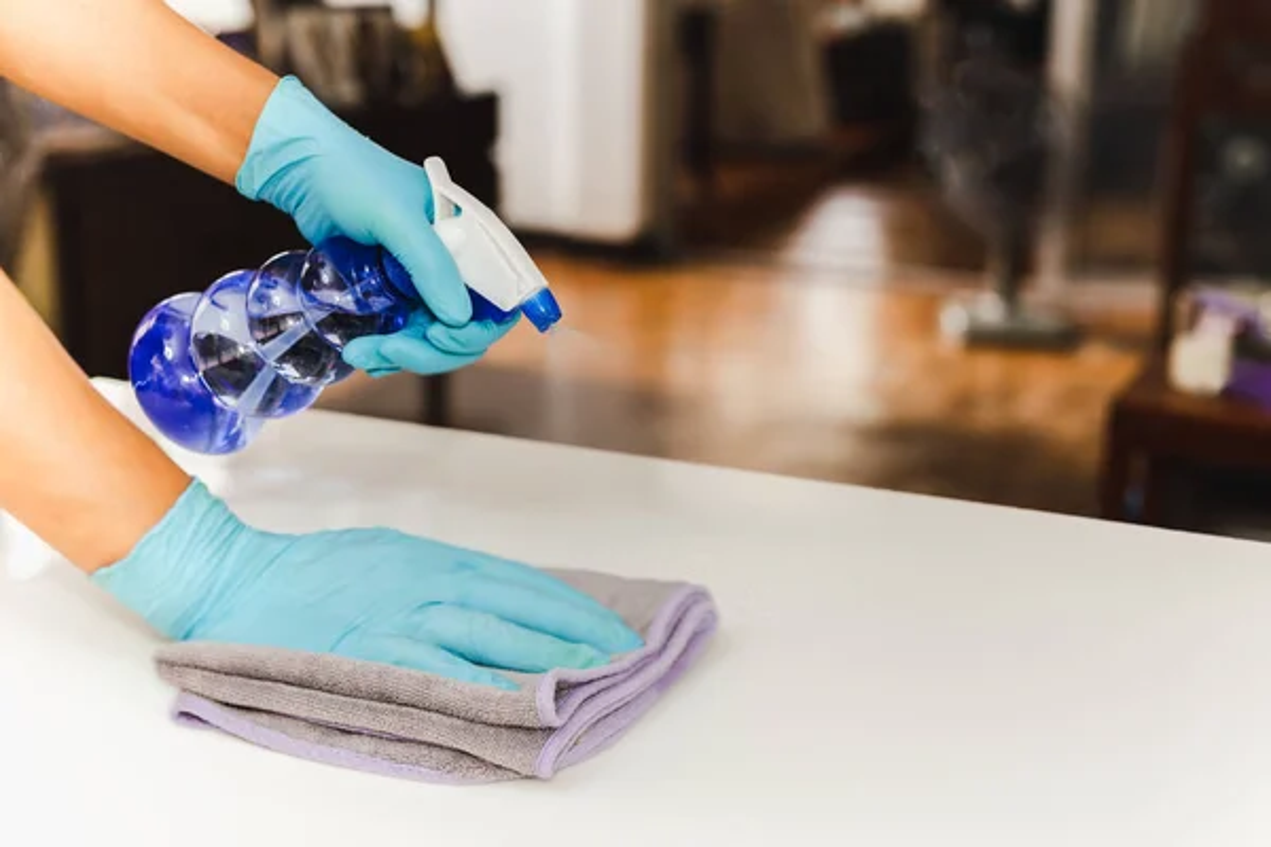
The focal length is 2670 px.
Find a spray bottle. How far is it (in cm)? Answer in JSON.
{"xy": [312, 325], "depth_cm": 108.9}
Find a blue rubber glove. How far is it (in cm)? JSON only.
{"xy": [356, 596], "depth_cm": 106.1}
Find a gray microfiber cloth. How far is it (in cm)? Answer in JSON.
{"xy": [441, 704], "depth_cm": 99.1}
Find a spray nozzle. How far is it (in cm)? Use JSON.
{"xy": [488, 253], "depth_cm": 103.3}
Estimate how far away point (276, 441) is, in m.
1.345
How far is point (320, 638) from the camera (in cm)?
104.9
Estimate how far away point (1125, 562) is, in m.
1.172
